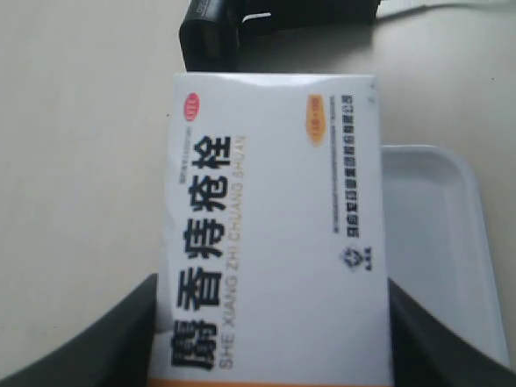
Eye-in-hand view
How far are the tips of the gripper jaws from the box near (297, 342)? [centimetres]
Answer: 3.2 cm
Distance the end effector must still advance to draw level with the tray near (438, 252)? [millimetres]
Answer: 130 mm
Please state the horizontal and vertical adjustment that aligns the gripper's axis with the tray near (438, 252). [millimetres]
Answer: Right 99 mm, down 54 mm
